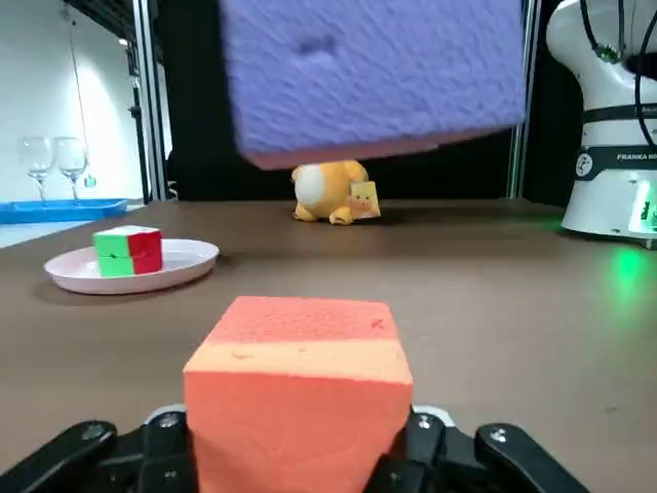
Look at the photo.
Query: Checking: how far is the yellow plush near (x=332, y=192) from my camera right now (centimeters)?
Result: Approximately 78.6 cm.
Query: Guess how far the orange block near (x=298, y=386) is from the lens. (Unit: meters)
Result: 0.099 m or so.
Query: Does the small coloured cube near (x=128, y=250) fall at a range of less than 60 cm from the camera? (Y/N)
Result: Y
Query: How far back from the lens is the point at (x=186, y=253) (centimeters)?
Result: Roughly 51.7 cm from the viewpoint.
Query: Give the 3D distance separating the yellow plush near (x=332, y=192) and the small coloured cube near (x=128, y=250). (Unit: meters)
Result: I'd say 0.440 m.
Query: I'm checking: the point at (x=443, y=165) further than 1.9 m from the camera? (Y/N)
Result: N
